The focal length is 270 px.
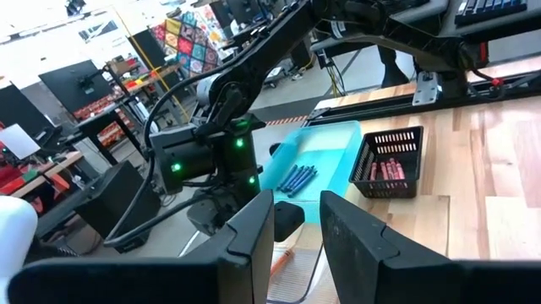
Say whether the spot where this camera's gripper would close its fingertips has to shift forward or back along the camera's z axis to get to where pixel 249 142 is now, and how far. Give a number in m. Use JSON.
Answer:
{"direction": "forward", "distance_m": 0.259}

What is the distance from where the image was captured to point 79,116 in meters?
2.73

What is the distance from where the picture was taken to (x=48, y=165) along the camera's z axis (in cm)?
229.6

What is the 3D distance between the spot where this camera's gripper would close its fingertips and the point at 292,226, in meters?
0.26

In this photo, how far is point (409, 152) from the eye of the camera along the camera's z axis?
540 mm

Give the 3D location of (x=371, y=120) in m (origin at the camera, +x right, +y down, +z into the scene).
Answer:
(0.256, -0.089, 0.711)

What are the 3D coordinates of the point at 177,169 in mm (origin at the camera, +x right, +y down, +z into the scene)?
(-113, 18, 325)

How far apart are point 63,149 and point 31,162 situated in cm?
36.3

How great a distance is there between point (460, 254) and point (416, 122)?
1.150 feet

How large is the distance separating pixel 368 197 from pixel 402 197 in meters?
0.06

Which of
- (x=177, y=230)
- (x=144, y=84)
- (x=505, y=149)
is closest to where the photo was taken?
(x=505, y=149)

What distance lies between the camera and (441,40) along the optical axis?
52.4cm

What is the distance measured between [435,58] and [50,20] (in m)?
5.49

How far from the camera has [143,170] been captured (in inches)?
136.71

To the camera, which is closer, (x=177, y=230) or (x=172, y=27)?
(x=177, y=230)

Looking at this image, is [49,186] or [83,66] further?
[83,66]

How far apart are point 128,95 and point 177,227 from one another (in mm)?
1732

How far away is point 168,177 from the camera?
32.1 centimetres

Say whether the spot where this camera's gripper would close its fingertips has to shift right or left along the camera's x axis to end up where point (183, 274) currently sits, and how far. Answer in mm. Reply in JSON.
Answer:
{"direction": "left", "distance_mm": 22}

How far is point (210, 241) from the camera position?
65 mm

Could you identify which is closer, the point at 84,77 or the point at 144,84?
the point at 84,77

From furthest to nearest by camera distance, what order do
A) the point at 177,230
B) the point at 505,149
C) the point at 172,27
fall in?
the point at 172,27 → the point at 177,230 → the point at 505,149

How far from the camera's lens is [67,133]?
291.3cm

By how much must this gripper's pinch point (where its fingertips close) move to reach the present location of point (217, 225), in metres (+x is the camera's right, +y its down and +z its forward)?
(-0.079, 0.069, 0.233)

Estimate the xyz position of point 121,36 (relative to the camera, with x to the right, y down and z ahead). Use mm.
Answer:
(-2600, -2021, 4649)

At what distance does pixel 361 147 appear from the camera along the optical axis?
537 millimetres

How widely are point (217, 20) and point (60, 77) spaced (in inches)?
126.07
